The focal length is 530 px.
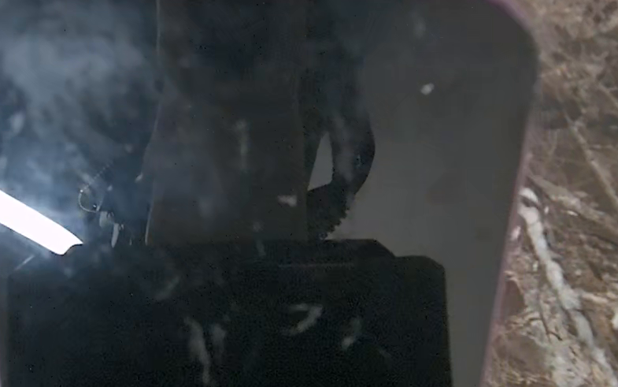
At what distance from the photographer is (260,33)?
0.064m

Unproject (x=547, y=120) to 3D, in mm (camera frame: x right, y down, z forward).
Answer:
(82, -23, 201)

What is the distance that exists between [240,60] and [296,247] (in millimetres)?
24

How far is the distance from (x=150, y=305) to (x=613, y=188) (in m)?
0.181

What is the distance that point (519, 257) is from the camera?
0.643 feet

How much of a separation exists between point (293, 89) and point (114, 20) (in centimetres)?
2.2

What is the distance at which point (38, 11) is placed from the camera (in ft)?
0.192

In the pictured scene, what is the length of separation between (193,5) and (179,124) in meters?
0.013

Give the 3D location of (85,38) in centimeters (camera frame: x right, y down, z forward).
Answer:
(-2.6, -1.7, 6.0)

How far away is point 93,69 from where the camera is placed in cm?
6.1

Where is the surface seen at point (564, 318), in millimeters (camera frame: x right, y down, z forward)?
(87, 41, 194)

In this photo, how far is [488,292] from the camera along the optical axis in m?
0.080

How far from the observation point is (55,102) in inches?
2.40

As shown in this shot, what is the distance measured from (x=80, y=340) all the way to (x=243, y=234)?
0.027 m

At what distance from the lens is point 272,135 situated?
67 millimetres

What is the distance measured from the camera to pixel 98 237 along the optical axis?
0.215ft

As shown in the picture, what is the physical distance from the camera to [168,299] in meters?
0.069
